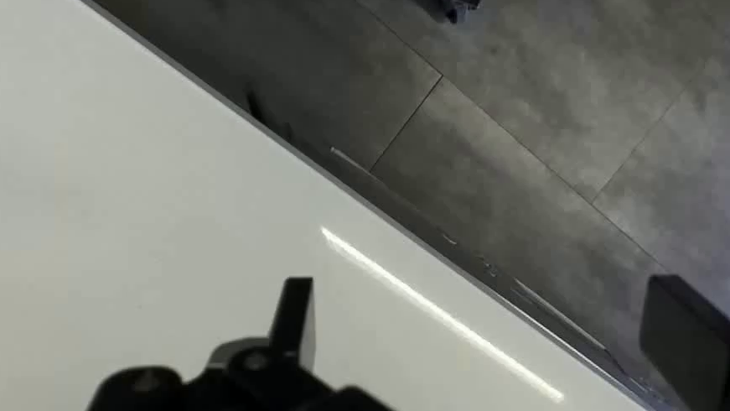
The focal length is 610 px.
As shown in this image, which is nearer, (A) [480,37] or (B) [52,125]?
(B) [52,125]

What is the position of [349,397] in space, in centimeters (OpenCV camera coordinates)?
(-0.2, 3.1, 9.7)

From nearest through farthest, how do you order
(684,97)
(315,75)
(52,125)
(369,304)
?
(52,125) → (369,304) → (315,75) → (684,97)

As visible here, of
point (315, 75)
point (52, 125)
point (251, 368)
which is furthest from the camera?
point (315, 75)

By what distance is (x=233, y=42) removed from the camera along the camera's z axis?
1103 millimetres

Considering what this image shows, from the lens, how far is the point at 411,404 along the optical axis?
39.2 centimetres

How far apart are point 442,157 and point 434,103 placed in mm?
108

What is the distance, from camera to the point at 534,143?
1265 mm

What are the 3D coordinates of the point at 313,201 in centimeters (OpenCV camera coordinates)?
(-2.9, -0.2, 34.5)

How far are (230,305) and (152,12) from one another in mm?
866

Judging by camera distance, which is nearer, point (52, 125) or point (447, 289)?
point (52, 125)

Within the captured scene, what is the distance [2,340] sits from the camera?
13.01 inches

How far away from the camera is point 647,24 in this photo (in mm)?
1254

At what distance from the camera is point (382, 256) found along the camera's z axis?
0.363 metres

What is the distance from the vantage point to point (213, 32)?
109.3 centimetres

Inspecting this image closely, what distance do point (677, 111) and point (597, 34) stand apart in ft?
0.852

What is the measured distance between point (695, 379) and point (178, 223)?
0.871 ft

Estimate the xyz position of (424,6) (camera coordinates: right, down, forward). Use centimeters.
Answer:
(11.0, -37.0, 115.1)

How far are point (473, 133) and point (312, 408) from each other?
3.849 feet

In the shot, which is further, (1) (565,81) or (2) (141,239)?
(1) (565,81)

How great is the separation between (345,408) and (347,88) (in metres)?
1.096

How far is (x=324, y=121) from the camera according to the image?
1169 mm

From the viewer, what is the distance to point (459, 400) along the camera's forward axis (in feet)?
1.309
